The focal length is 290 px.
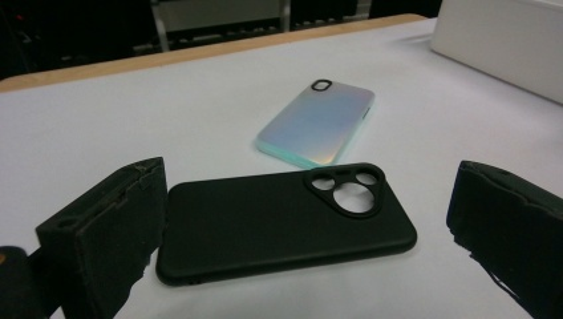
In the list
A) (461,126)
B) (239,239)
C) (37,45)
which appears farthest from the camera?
(37,45)

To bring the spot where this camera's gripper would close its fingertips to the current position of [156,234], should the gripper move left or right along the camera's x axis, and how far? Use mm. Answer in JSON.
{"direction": "left", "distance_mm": 44}

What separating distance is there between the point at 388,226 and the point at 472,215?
0.382 ft

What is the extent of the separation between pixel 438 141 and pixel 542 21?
200 mm

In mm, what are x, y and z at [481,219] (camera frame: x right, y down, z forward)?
(53, 16, 75)

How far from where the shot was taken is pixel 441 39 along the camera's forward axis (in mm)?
426

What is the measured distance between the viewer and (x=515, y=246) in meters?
0.07

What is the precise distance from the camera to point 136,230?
7.2 cm

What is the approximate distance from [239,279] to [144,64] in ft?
1.24

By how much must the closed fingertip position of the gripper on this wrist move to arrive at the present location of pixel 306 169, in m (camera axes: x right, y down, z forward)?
(0.011, 0.001, 0.131)

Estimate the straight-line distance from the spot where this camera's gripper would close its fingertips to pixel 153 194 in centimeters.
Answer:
5.7

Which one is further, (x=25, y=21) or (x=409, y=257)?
(x=25, y=21)

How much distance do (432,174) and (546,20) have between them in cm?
24.7

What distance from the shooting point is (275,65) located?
1.298ft

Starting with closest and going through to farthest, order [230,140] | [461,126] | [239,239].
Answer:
[239,239]
[230,140]
[461,126]

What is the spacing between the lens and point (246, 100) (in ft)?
1.06

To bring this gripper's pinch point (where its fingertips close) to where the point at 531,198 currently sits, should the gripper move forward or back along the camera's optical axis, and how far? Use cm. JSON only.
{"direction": "back", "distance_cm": 4.9}

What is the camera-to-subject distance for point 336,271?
176mm

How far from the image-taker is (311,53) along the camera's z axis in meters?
0.43

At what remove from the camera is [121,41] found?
1.49 meters

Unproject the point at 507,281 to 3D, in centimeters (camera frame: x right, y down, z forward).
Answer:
(5.5, 2.9, 6.9)

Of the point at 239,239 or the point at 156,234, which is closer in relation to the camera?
the point at 156,234

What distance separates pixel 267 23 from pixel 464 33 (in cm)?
159.6

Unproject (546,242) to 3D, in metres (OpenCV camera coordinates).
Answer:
(0.057, 0.018, 0.061)

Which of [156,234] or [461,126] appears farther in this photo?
[461,126]

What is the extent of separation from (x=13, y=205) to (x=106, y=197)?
8.30 inches

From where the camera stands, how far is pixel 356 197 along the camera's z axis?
0.726 feet
